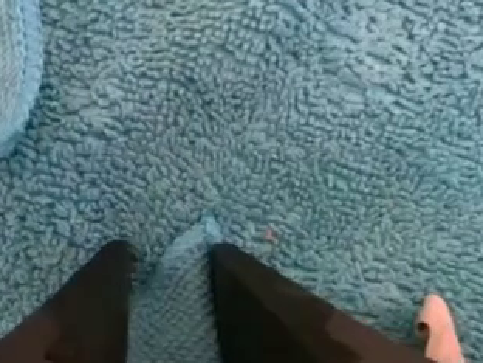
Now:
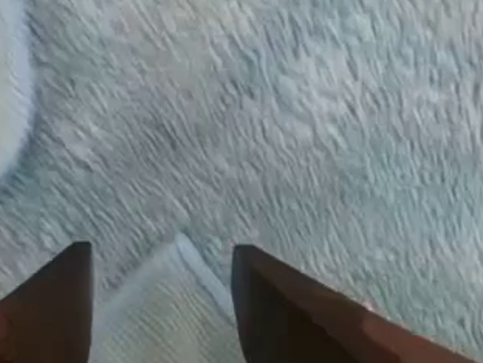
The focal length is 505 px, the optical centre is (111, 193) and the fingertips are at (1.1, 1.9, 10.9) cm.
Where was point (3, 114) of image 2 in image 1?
[9, 77]
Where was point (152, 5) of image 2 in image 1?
out of view
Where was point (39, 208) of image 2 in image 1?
[49, 188]
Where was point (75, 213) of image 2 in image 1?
[90, 191]
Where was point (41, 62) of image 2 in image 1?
[49, 19]
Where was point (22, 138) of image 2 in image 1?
[31, 107]
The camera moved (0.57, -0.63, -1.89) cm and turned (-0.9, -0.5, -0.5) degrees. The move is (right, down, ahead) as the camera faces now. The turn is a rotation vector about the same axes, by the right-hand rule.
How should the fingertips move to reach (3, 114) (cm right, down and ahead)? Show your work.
Same point in image 1: (9, 77)
Lens distortion: small
Corrected for the turn = (9, 77) rotated by (0.9, 0.5, 0.5) degrees = (14, 68)
Shift in y = 68 − 114 = -46 px
Pixels from centre = 68 − 193 = -125 px
Depth = (focal length × move down − pixels from centre × move ahead) ÷ shift = (505 × (-0.63) − (-125) × (-1.89)) ÷ (-46) = (-318.15 − 236.25) ÷ (-46) = -554.4 ÷ (-46) = 12.1 cm
Right of the camera = (x − centre x) × depth ÷ focal length = (3 − 111) × 12.1 ÷ 505 = -2.6 cm
Down from the camera = (y − centre y) × depth ÷ focal length = (114 − 193) × 12.1 ÷ 505 = -1.9 cm
Offset = (right, down, depth) − fingertips = (-2.6, -1.9, 12.1) − (1.1, 1.9, 10.9) = (-3.7, -3.8, 1.2) cm
Would the fingertips close on that exact spot? no
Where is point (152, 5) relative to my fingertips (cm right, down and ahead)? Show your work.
Same point in image 1: out of view, so can't triangulate
Depth ≈ 12.7 cm
Right of the camera = (x − centre x) × depth ÷ focal length = (152 − 111) × 12.7 ÷ 505 = 1.0 cm
Down from the camera = (y − centre y) × depth ÷ focal length = (5 − 193) × 12.7 ÷ 505 = -4.7 cm
Offset = (right, down, depth) − fingertips = (1.0, -4.7, 12.7) − (1.1, 1.9, 10.9) = (-0.1, -6.6, 1.8) cm
Would the fingertips close on that exact spot? no
